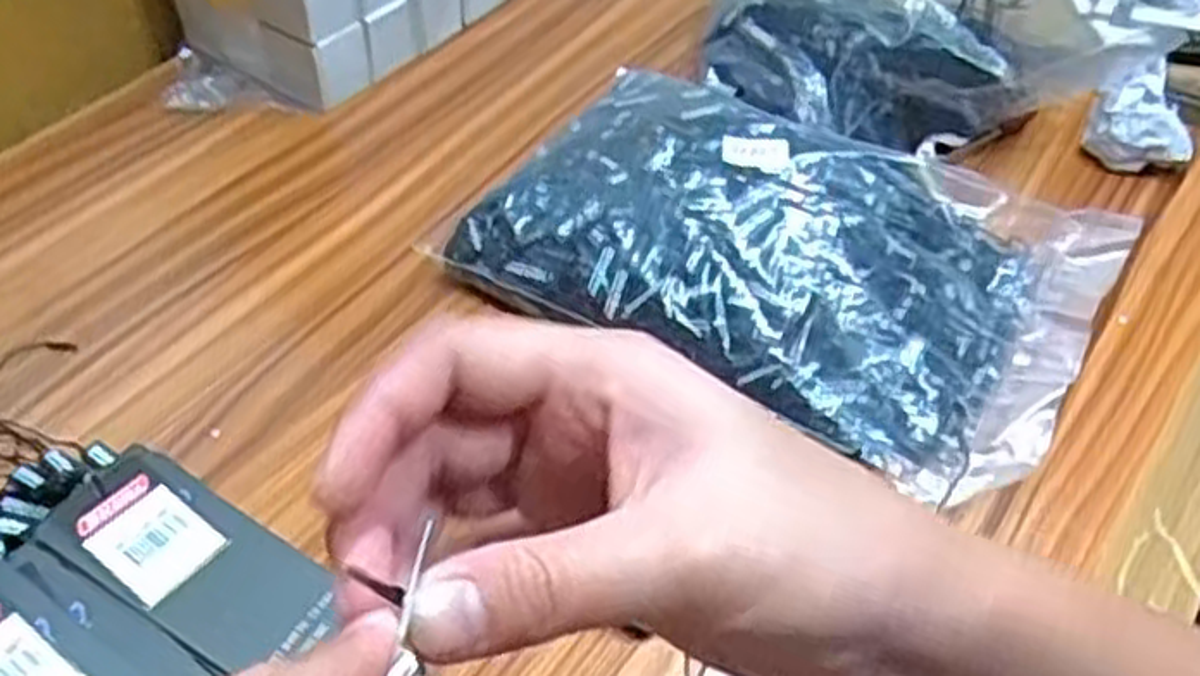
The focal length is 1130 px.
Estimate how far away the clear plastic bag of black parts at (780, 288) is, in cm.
52.9
